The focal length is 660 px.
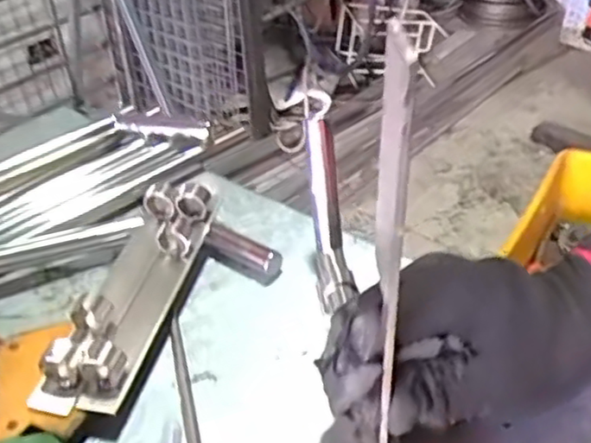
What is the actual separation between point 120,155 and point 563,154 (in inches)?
54.17

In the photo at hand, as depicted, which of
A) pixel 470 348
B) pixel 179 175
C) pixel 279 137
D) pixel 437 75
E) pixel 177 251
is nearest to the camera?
pixel 470 348

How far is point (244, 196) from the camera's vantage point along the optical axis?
53.2cm

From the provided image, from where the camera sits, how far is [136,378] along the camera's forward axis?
0.370 metres

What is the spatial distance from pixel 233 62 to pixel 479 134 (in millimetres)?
890

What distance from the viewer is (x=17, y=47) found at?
2.155 meters

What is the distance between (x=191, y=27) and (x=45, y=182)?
1651 mm

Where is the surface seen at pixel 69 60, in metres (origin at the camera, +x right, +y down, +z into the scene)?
(-0.811, -0.577, 2.354)

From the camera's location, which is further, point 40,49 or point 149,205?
point 40,49

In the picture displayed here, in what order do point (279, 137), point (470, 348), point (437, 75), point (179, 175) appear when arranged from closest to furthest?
point (470, 348)
point (179, 175)
point (279, 137)
point (437, 75)

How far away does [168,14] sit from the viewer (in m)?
2.122

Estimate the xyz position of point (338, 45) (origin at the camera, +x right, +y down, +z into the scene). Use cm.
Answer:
(18.6, -76.8, 286.6)

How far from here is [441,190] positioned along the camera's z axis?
6.805 ft

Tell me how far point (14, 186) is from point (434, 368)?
1.247 ft

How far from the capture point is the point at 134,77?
2448 millimetres

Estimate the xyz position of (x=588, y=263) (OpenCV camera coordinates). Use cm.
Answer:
(15.0, 2.2, 33.7)

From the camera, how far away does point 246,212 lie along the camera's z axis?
515 mm

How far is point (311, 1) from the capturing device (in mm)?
2333

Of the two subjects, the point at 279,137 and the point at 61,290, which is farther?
the point at 279,137

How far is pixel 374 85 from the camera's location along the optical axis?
8.811 ft

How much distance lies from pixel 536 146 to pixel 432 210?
516 millimetres

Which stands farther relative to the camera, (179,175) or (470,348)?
(179,175)

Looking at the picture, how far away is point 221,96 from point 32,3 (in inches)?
26.67
